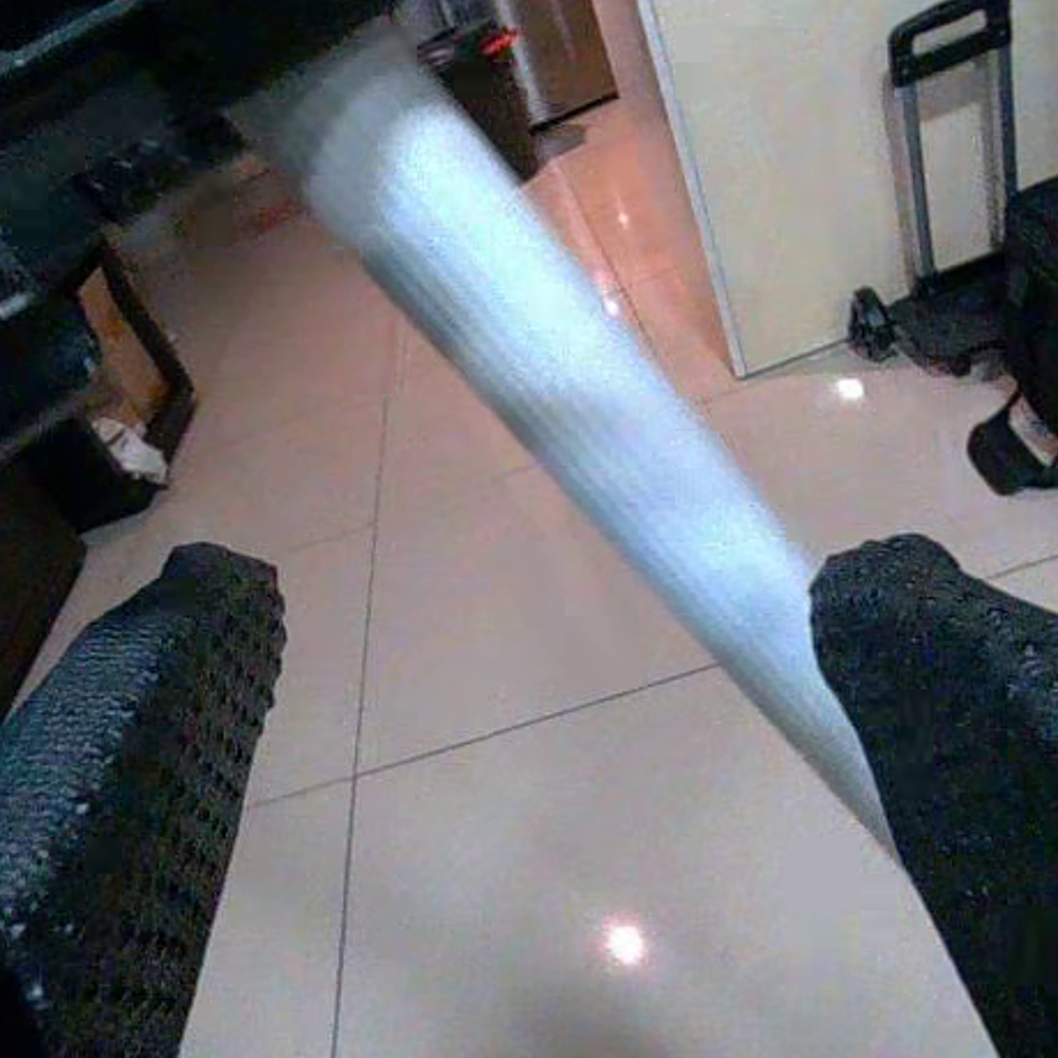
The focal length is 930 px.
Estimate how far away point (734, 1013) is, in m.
0.734
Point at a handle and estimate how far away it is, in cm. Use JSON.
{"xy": [909, 67], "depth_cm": 112.3}
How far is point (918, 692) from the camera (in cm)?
8.2
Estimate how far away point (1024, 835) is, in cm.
6.8
